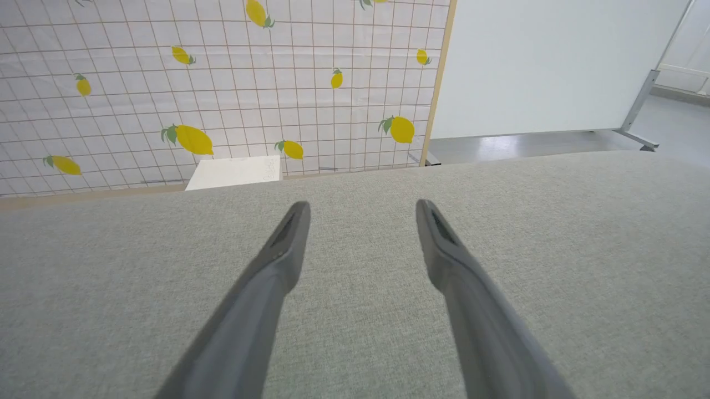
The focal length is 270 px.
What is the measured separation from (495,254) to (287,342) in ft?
0.550

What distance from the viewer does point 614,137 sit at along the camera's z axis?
1.315 m

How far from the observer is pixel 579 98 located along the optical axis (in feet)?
3.752

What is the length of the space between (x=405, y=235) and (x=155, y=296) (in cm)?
18.8

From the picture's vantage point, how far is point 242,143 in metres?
0.756

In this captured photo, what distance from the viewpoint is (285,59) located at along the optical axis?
2.160 feet

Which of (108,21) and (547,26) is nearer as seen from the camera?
(108,21)

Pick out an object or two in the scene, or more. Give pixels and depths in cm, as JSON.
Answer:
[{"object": "lemon-print screen", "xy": [194, 111], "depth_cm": 68.1}]

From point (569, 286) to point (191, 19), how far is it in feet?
2.524

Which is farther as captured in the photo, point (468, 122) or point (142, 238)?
point (468, 122)

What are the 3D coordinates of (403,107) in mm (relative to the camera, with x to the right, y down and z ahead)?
(148, -240, 793)

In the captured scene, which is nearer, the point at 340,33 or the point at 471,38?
the point at 340,33

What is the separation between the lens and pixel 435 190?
0.974 feet

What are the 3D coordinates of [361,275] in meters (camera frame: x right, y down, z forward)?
(0.006, 0.062, 0.195)

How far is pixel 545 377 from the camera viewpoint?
51 millimetres

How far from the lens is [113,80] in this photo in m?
0.602

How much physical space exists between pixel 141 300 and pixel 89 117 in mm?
722

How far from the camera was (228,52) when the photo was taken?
0.624 metres
